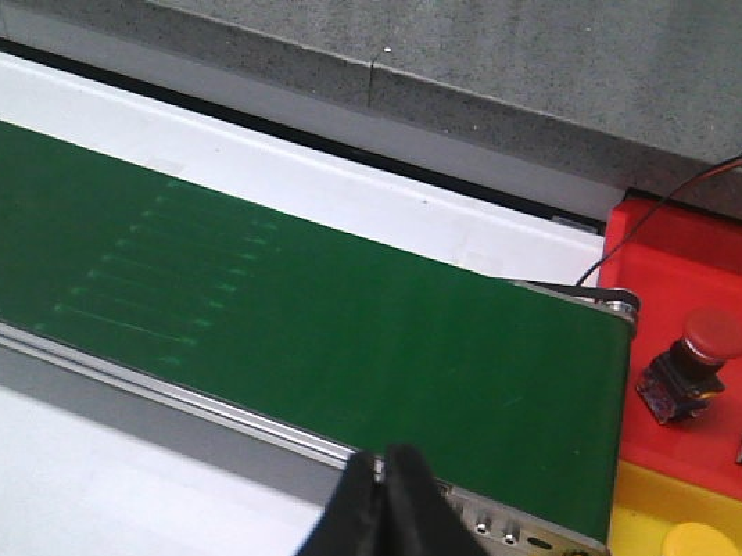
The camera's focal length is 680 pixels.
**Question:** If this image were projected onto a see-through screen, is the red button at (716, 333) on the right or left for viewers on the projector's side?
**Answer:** Right.

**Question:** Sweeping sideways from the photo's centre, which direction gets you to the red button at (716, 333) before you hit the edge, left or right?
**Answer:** Right.

